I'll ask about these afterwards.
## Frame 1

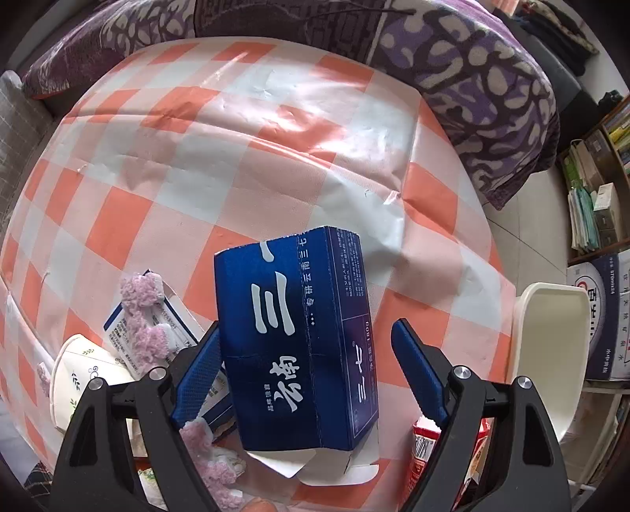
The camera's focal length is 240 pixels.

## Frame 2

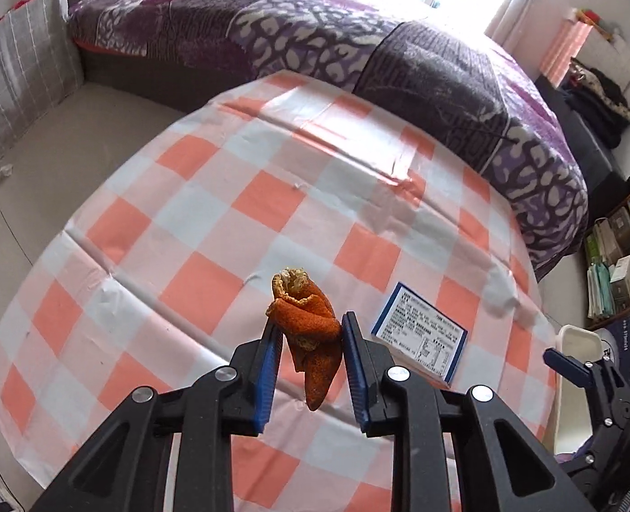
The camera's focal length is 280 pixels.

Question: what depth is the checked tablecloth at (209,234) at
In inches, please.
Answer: It's 9.5 inches away.

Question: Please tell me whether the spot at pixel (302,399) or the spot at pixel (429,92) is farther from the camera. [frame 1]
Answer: The spot at pixel (429,92), by depth.

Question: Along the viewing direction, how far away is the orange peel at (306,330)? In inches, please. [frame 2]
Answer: The orange peel at (306,330) sits about 4.0 inches away.

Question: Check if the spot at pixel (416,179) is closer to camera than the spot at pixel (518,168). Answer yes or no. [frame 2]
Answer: yes

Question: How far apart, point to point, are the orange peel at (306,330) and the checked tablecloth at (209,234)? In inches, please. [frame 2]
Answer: 6.9 inches or so.

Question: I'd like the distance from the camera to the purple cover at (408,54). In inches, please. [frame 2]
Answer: It's about 14.4 inches away.

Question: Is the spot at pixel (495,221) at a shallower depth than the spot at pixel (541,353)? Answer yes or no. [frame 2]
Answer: no

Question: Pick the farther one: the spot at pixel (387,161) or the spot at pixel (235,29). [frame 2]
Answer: The spot at pixel (235,29) is further away.

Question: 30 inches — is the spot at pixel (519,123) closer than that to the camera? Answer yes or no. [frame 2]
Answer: yes

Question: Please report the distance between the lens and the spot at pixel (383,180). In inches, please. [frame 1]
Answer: It's about 6.1 inches away.

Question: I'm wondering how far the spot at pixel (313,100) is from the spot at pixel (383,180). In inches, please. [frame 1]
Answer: Estimated: 3.6 inches.

